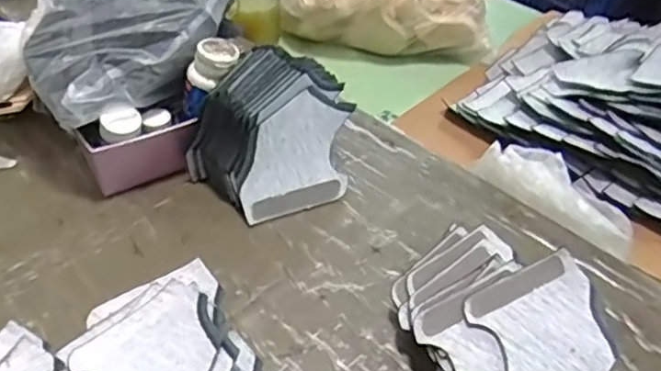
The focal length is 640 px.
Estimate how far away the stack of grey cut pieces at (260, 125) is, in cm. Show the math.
Endpoints: (269, 45), (269, 220)
True size ≈ 16.7 cm
Size in the image = 220 − 45 = 175 px
Depth = focal length × true size / size in the image = 640 × 16.7 / 175 = 61.1 cm
